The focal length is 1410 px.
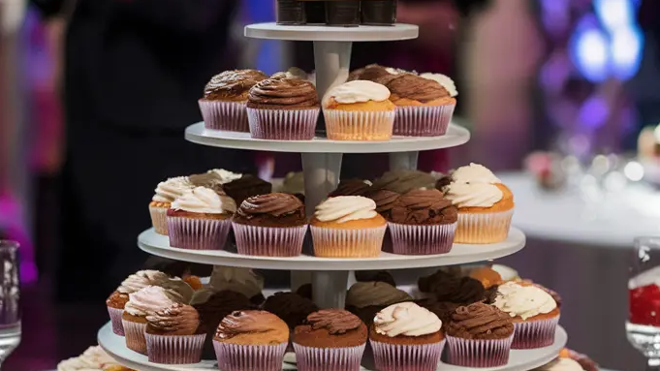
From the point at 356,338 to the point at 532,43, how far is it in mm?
8041

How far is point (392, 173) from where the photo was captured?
2.39 meters

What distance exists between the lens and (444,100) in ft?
7.58

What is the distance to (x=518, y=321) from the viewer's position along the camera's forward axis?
2.27 metres

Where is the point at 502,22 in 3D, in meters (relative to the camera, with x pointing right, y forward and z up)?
(1.20, 9.87, 1.13)

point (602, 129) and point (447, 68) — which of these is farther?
point (602, 129)

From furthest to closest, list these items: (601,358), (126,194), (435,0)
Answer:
(435,0) > (126,194) > (601,358)

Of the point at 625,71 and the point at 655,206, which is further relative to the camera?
the point at 625,71

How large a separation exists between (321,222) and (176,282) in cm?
32

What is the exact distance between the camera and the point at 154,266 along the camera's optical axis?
257cm

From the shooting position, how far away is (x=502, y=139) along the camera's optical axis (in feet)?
33.7

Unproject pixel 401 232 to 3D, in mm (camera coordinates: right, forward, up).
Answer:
(113, 2220, -75)

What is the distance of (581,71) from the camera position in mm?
9295

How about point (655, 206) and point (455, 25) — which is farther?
point (455, 25)

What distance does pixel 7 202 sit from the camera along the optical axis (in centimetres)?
813

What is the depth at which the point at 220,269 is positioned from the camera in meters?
2.39

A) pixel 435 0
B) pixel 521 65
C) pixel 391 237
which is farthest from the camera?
pixel 521 65

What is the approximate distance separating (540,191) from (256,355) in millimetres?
3110

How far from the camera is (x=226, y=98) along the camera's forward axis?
227 centimetres

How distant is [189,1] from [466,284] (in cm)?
236

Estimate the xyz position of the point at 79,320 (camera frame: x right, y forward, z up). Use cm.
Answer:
(-119, 672, -64)

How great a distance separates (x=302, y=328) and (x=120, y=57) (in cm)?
270

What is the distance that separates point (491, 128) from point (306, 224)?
815 centimetres
